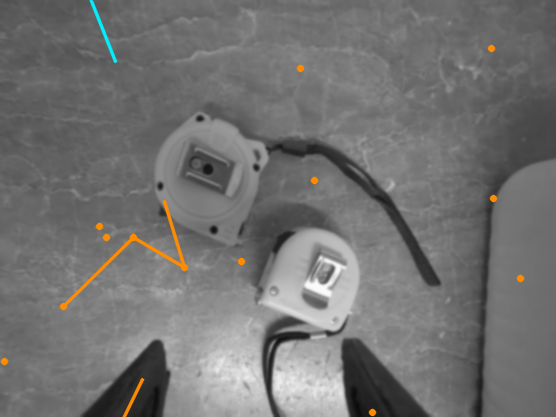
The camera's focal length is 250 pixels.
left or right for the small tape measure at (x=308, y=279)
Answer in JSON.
{"estimate": "right"}
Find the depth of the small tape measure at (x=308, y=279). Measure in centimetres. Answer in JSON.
{"estimate_cm": 15.0}
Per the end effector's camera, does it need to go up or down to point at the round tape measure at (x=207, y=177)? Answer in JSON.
{"estimate": "up"}
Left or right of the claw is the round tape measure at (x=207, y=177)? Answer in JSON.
{"estimate": "left"}
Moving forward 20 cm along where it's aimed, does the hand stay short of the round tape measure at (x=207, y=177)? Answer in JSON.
{"estimate": false}
